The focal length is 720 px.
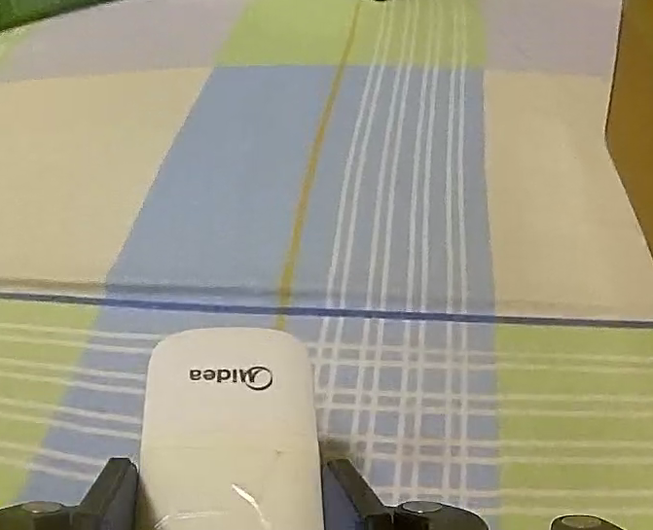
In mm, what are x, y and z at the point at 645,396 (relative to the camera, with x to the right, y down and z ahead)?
(108, 42, 225)

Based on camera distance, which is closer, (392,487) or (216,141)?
(392,487)

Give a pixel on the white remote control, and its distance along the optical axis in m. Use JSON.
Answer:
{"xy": [225, 504], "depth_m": 0.135}

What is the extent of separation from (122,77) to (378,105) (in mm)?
147

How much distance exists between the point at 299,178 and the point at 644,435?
17.7 cm

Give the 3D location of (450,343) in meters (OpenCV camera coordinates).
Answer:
(0.042, 0.026, 0.245)

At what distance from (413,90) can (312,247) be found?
0.124m

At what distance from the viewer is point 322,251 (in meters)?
0.280

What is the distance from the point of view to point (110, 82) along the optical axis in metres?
0.389

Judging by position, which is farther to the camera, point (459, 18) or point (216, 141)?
point (459, 18)

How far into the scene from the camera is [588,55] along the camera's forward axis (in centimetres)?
38.4

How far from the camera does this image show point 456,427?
221 mm

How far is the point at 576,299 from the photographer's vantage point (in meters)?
0.257

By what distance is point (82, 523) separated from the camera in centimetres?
10.0

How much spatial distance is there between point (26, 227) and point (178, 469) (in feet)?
0.661

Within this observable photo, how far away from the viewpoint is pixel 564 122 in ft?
1.105

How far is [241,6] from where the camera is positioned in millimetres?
447

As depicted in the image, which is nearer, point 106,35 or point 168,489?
point 168,489
